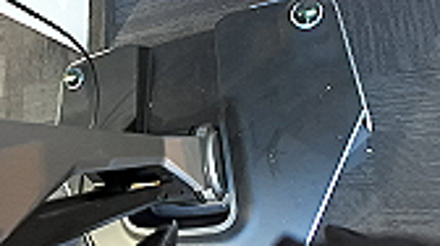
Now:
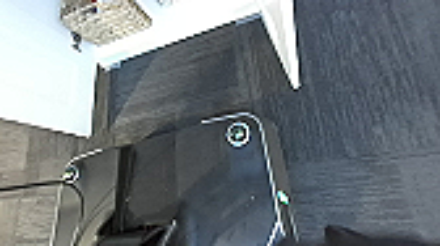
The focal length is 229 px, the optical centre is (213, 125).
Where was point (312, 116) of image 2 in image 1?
[363, 27]
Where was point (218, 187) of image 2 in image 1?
[279, 77]
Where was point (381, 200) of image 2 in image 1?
[435, 117]
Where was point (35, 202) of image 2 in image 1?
hidden
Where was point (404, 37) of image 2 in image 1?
out of view
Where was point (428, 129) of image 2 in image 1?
out of view
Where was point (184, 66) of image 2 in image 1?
out of view
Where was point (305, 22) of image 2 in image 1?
out of view
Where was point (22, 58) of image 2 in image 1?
out of view
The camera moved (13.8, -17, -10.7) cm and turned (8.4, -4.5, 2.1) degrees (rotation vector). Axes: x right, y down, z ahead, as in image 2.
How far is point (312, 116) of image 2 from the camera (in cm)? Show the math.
Same point in image 1: (363, 27)
Lens distortion: small
Corrected for the turn = (363, 27) rotated by (-8.4, 4.5, -2.1) degrees = (378, 55)
Disparity in x = 378 − 312 = 66 px
Pixels from centre = 378 − 213 = 165 px
Depth = (focal length × move right − pixels from centre × move ahead) ÷ disparity = (229 × 13.8 − 165 × (-10.7)) ÷ 66 = (3160.2 − (-1765.5)) ÷ 66 = 4925.7 ÷ 66 = 74.6 cm
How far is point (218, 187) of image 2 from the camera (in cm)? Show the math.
Same point in image 1: (279, 77)
Lens distortion: small
Corrected for the turn = (279, 77) rotated by (-8.4, 4.5, -2.1) degrees = (296, 108)
Disparity in y = 108 − 187 = -79 px
Pixels from centre = 108 − 125 = -17 px
Depth = (focal length × move down − pixels from centre × move ahead) ÷ disparity = (229 × (-17) − (-17) × (-10.7)) ÷ (-79) = (-3893 − 181.9) ÷ (-79) = -4074.9 ÷ (-79) = 51.6 cm
